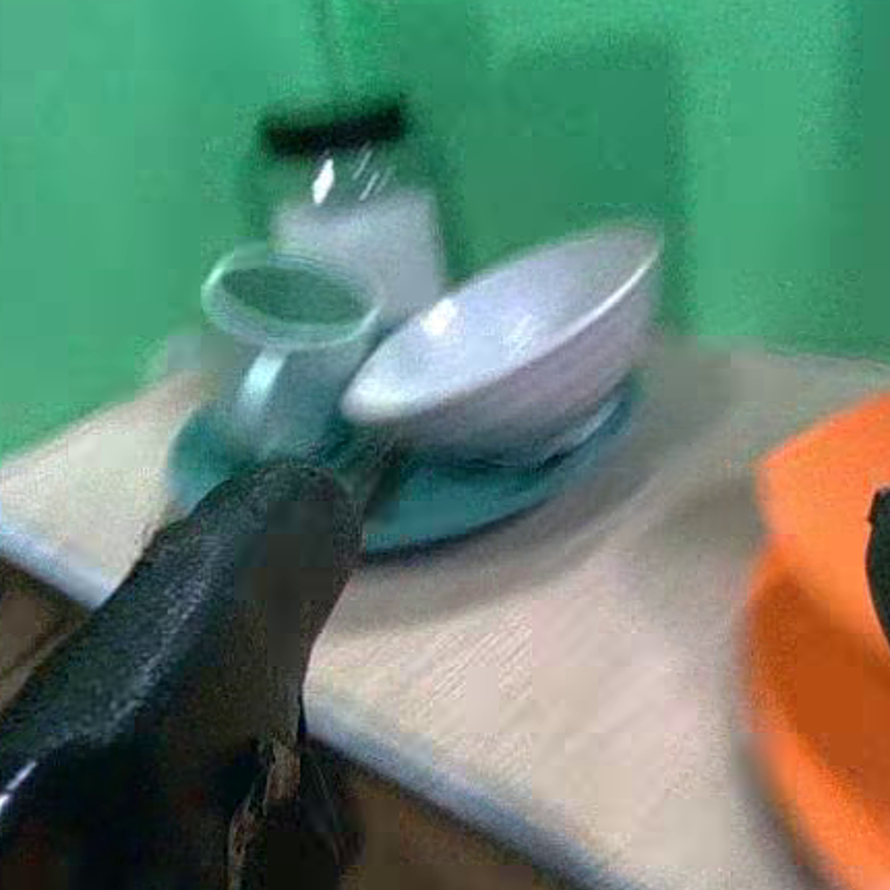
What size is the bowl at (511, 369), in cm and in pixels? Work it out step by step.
Actual size ~ 12.5 cm
Opposite edges: (400, 440), (653, 279)
Size in pixels = sqrt((653 - 400)**2 + (440 - 279)**2) = 300 px
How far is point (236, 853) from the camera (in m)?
0.069
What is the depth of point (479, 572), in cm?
34.0
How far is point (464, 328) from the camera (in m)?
0.431
